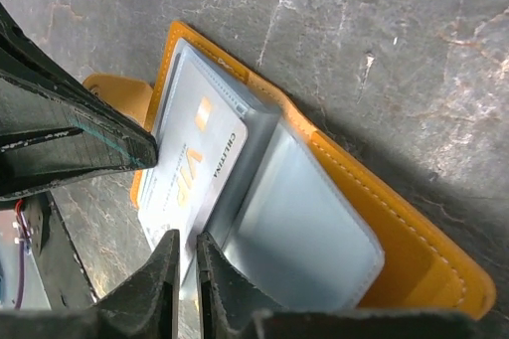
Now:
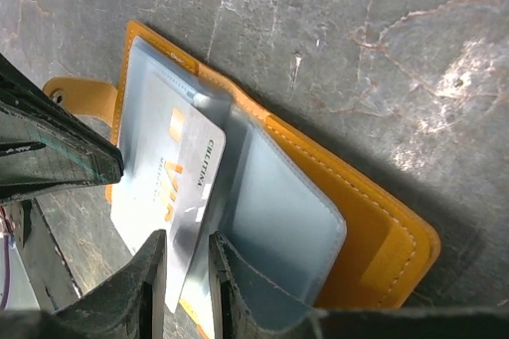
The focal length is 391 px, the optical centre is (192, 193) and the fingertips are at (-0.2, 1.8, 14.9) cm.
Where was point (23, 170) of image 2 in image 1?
[61, 157]
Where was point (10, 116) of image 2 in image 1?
[49, 101]
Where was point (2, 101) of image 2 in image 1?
[42, 86]
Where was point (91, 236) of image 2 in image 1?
[116, 244]
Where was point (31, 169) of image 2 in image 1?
[68, 156]
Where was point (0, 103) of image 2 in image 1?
[40, 88]
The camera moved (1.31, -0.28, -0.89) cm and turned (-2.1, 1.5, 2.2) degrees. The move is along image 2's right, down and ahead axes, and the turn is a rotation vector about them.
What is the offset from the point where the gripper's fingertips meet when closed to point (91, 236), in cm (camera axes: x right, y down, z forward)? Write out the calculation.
Same point in image 1: (116, 244)
Lens distortion: small
With the camera's turn undone = (116, 244) rotated by (2.1, -1.5, -2.2) degrees = (107, 233)
Parallax in x = 107 - 91 = 16 px
Pixels from centre = 107 - 192 = -85 px
Depth = (focal length * move right - pixels from centre * move ahead) / parallax = (391 * 1.31 - (-85) * (-0.89)) / 16 = (512.21 - 75.65) / 16 = 436.56 / 16 = 27.3 cm
Right of the camera = (x - centre x) * depth / focal length = (91 - 192) * 27.3 / 391 = -7.1 cm
Down from the camera = (y - centre y) * depth / focal length = (236 - 193) * 27.3 / 391 = 3.0 cm
From the fingertips = (right, down, depth) - fingertips = (-7.1, 3.0, 27.3) - (-0.2, 1.8, 14.9) = (-6.9, 1.2, 12.4) cm
Between the fingers? no
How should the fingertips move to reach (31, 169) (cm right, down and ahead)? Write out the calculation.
Same point in image 1: (68, 156)
Lens distortion: small
With the camera's turn undone = (68, 156) rotated by (2.1, -1.5, -2.2) degrees = (54, 146)
Parallax in x = 54 - 31 = 23 px
Pixels from centre = 54 - 192 = -138 px
Depth = (focal length * move right - pixels from centre * move ahead) / parallax = (391 * 1.31 - (-138) * (-0.89)) / 23 = (512.21 - 122.82) / 23 = 389.39 / 23 = 16.9 cm
Right of the camera = (x - centre x) * depth / focal length = (31 - 192) * 16.9 / 391 = -7.0 cm
Down from the camera = (y - centre y) * depth / focal length = (169 - 193) * 16.9 / 391 = -1.0 cm
From the fingertips = (right, down, depth) - fingertips = (-7.0, -1.0, 16.9) - (-0.2, 1.8, 14.9) = (-6.8, -2.8, 2.0) cm
Between the fingers? no
